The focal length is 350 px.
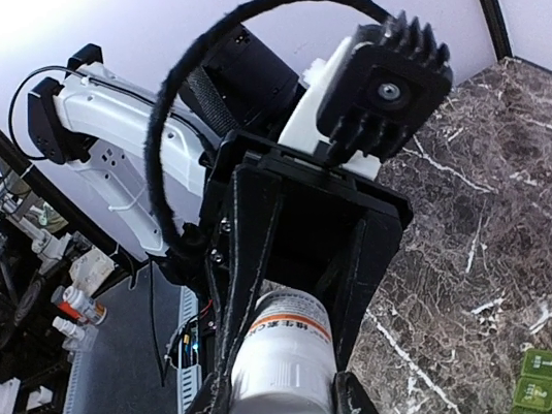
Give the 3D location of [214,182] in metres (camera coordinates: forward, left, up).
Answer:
(0.176, 0.031, 0.012)

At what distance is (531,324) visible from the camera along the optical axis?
0.289m

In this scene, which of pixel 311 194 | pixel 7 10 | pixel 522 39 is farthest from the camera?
pixel 522 39

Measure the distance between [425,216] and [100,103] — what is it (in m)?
0.429

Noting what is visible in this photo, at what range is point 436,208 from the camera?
0.469 metres

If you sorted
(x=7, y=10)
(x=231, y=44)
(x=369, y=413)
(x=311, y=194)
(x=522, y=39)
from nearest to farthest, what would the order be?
(x=369, y=413), (x=311, y=194), (x=231, y=44), (x=7, y=10), (x=522, y=39)

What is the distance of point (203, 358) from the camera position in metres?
0.509

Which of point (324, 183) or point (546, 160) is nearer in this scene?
point (324, 183)

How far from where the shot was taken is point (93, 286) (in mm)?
870

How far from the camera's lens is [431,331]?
1.164 feet

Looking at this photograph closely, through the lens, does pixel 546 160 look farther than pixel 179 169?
Yes

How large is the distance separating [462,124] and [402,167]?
0.457 feet

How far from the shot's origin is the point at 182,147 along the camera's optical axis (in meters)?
0.289

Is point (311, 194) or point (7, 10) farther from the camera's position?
point (7, 10)

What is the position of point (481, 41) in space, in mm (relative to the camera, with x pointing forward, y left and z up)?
(634, -453, 367)

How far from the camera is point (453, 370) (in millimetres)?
311

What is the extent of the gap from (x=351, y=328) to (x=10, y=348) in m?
3.037

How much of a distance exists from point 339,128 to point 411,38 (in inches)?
1.64

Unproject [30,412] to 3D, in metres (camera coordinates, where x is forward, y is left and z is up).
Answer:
(0.650, 0.634, -0.525)

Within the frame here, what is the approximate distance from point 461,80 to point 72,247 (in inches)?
52.80

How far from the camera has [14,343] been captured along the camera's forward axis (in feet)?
6.794

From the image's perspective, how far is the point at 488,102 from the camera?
21.44 inches

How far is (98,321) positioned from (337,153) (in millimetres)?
804
